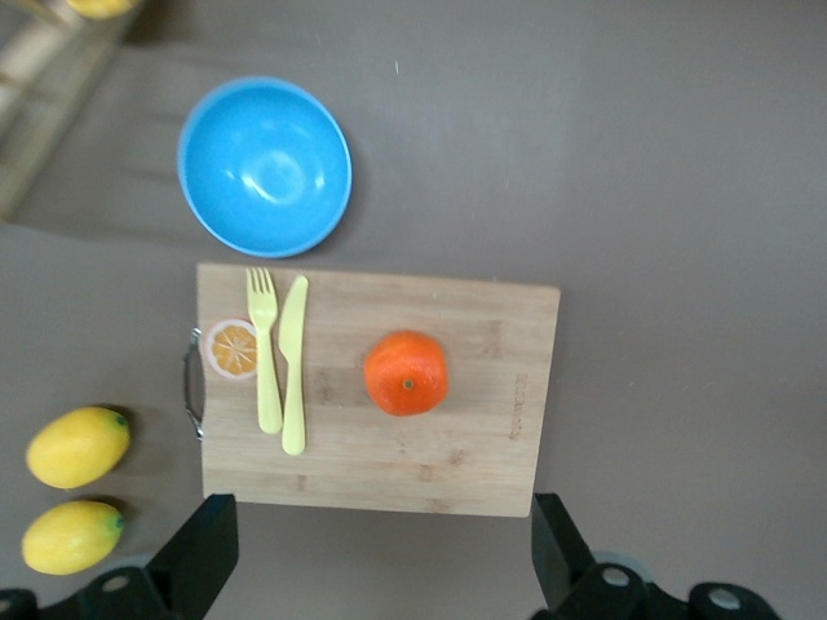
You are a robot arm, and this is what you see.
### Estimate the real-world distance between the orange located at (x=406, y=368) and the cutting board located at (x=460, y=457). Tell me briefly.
Roughly 135 millimeters.

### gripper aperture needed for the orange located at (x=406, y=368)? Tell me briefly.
Somewhere near 69 millimeters.

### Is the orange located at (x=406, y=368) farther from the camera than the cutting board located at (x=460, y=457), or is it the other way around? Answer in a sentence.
The more distant is the cutting board.

